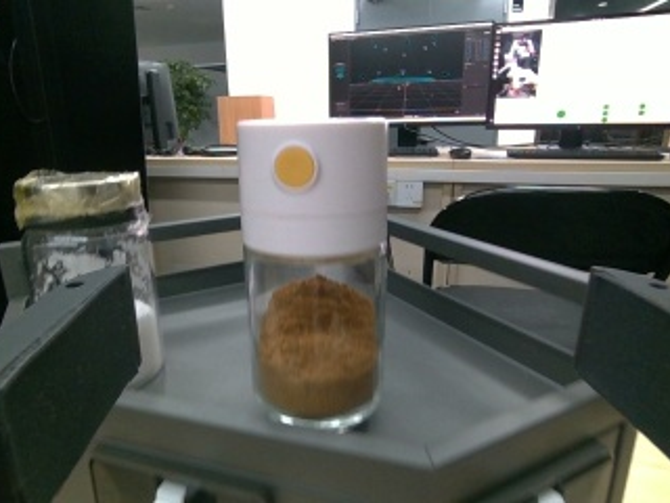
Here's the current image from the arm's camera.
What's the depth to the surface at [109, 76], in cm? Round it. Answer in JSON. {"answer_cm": 126}
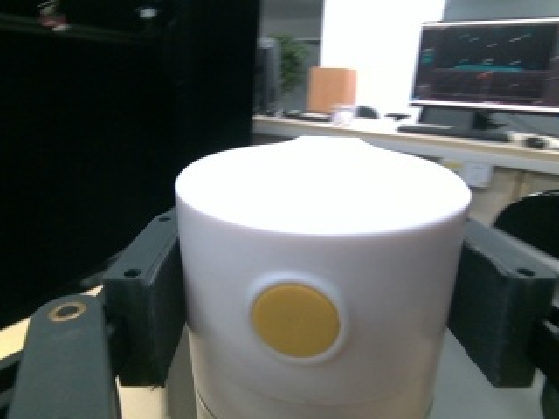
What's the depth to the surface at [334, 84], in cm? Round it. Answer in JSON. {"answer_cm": 401}
